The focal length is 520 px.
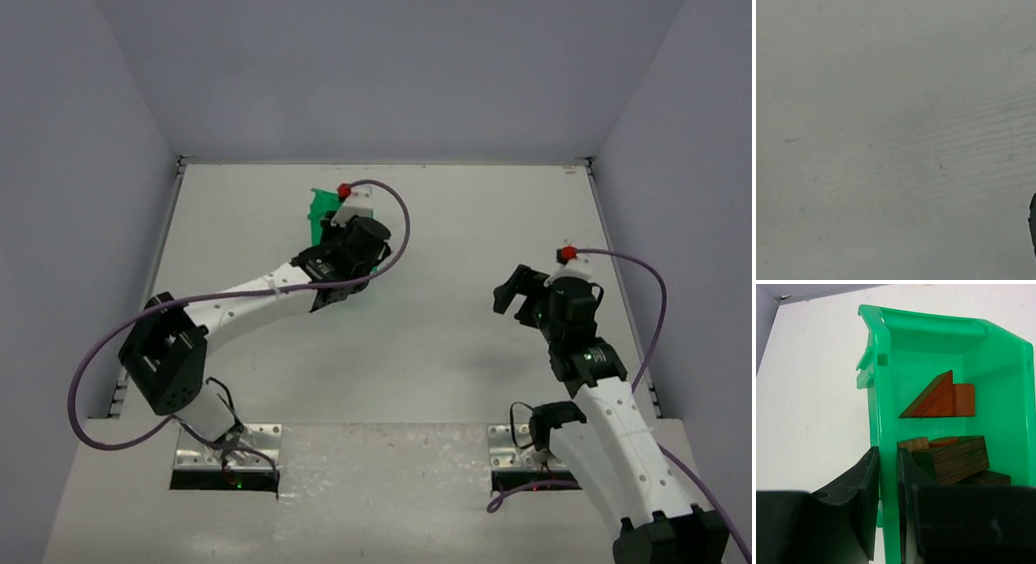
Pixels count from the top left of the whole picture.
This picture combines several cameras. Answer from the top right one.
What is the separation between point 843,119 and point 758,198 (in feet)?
0.239

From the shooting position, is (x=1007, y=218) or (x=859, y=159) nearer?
(x=1007, y=218)

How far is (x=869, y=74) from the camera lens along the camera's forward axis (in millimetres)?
308

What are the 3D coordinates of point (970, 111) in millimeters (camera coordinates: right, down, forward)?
(41, -16, 287)

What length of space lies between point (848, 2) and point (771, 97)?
7.7 cm

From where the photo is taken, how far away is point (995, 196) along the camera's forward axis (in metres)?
0.276

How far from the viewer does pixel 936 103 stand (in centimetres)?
29.3

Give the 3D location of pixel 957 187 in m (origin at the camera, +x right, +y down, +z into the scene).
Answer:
(0.033, 0.026, 0.283)

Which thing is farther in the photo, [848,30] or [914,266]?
[848,30]

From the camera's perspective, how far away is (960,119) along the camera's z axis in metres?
0.288

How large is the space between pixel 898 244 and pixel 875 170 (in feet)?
0.145

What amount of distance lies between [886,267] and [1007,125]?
0.102 m

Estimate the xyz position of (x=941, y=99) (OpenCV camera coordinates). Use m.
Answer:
(0.026, -0.023, 0.292)

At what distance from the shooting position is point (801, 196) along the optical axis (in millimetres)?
310

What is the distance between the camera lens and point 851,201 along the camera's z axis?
300 millimetres

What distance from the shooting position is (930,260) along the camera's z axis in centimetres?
28.2

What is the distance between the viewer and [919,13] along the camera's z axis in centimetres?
30.4

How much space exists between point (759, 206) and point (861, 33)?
0.123 m

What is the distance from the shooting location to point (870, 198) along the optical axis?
0.297m

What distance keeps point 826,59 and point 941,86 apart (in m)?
0.076
